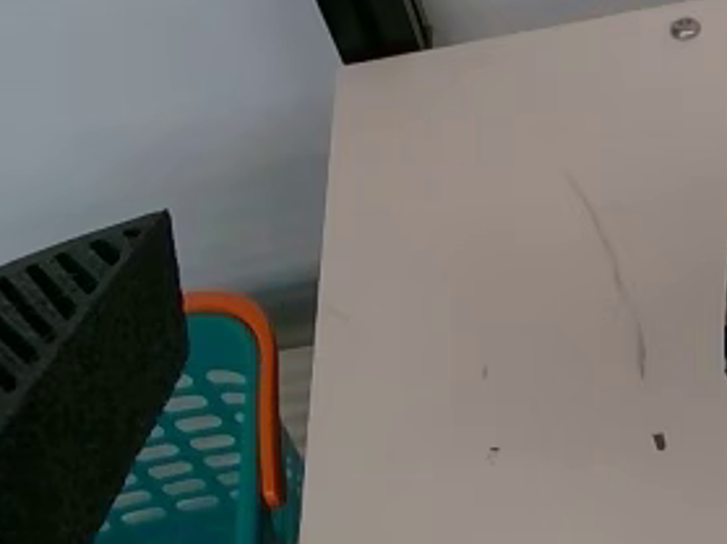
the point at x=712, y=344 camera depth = 358mm
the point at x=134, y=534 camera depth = 659mm
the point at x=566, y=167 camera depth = 428mm
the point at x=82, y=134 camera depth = 621mm
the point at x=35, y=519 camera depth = 104mm
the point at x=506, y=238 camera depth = 416mm
